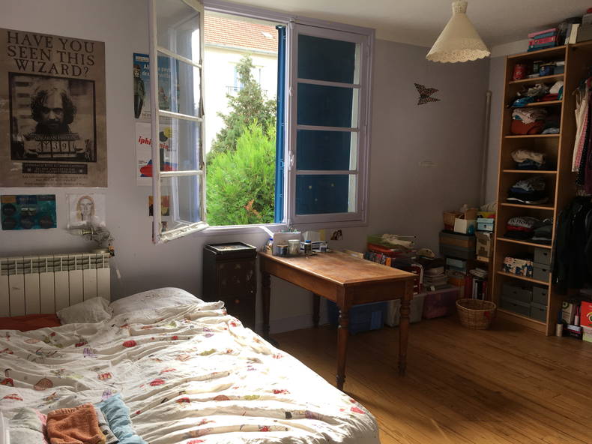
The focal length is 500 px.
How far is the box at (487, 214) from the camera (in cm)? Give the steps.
Endpoints: (477, 215), (495, 216)
True size: about 15.8 cm
Size in pixels = sqrt((495 - 477)^2 + (216 - 215)^2) = 18 px
Distance from the camera = focal length * true size / size in pixels = 500 * 15.8 / 18 = 438.9 cm
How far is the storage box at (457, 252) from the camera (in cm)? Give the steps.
Endpoints: (439, 251), (475, 253)
True size: about 31.6 cm
Size in pixels = sqrt((475 - 439)^2 + (253 - 251)^2) = 36 px
Distance from the camera = focal length * true size / size in pixels = 500 * 31.6 / 36 = 438.9 cm
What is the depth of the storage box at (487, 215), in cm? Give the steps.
Endpoints: (477, 215), (495, 216)
True size: about 15.8 cm
Size in pixels = sqrt((495 - 477)^2 + (216 - 215)^2) = 18 px
Distance from the camera = focal length * true size / size in pixels = 500 * 15.8 / 18 = 438.9 cm
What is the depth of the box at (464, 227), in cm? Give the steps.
Endpoints: (453, 226), (475, 226)
True size: about 19.6 cm
Size in pixels = 475 - 453 = 22 px
Distance from the camera = focal length * true size / size in pixels = 500 * 19.6 / 22 = 445.5 cm
